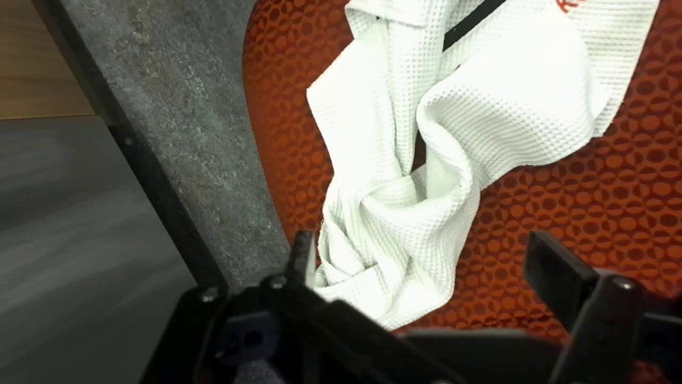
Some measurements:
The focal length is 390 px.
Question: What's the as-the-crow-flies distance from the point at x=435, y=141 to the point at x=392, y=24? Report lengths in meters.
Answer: Roughly 0.104 meters.

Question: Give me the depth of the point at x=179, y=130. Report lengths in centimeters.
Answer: I'd estimate 103.2 centimeters.

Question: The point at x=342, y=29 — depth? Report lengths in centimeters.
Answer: About 37.0 centimeters from the camera.

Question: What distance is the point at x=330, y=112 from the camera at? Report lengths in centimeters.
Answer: About 37.1 centimeters.

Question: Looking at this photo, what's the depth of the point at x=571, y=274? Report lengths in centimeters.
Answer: Its depth is about 12.7 centimeters.

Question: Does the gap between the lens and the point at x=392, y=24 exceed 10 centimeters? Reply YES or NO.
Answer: YES

